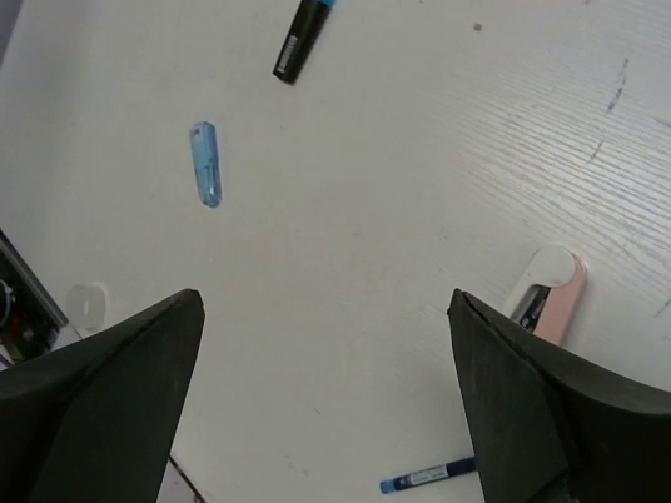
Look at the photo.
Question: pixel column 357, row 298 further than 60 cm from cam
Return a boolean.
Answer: false

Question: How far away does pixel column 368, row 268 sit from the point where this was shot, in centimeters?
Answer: Approximately 39.2 cm.

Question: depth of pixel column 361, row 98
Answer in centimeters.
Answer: Looks like 40.6 cm.

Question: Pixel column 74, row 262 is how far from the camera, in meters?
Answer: Approximately 0.619 m.

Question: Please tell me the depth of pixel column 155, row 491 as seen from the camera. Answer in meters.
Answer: Roughly 0.116 m.

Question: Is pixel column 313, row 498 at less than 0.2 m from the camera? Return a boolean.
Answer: false

